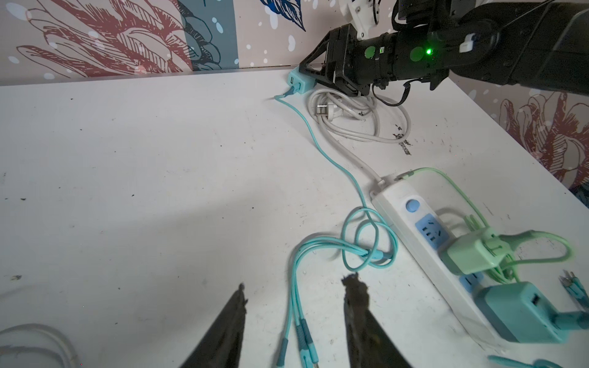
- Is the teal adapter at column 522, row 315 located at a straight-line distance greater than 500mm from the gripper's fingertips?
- no
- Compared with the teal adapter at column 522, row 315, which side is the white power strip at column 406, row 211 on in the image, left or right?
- left
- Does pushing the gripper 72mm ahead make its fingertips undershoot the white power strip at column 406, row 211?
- yes
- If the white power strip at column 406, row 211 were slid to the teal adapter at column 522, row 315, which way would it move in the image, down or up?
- down
